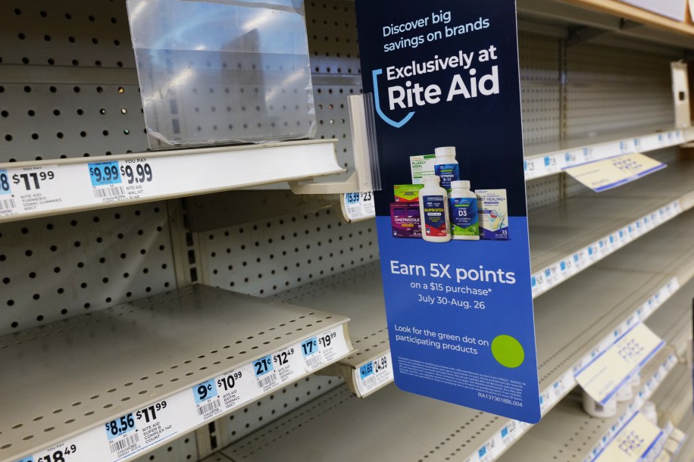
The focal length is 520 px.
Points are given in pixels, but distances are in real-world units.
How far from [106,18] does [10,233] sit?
460 millimetres

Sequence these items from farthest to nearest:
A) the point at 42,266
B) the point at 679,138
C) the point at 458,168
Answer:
the point at 679,138 → the point at 42,266 → the point at 458,168

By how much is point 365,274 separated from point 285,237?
0.29 m

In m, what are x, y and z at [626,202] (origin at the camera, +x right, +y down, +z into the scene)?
(1.30, -0.13, 2.41)

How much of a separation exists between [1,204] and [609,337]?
1.72 meters

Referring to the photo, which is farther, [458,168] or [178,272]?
[178,272]

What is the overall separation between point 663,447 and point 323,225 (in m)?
1.76

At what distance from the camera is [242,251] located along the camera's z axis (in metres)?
1.30

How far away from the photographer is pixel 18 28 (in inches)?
36.6

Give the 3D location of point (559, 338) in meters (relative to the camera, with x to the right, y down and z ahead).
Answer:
(0.70, 0.36, 1.72)

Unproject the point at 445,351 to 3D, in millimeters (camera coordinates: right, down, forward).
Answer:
(146, 177, 765)

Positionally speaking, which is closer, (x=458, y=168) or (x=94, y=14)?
(x=458, y=168)

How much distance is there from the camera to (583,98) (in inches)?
103

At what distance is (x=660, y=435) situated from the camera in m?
2.04

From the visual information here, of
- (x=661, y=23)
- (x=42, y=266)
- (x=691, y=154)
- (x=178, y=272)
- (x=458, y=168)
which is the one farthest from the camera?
(x=691, y=154)

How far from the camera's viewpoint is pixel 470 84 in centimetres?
65

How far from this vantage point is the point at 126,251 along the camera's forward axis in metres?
1.10

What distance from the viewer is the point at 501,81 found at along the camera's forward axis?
0.62 meters

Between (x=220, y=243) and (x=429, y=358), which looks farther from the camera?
(x=220, y=243)

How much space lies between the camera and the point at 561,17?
1.91 meters

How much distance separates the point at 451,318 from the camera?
0.75m

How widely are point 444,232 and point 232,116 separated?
714mm

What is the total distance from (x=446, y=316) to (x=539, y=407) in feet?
0.55
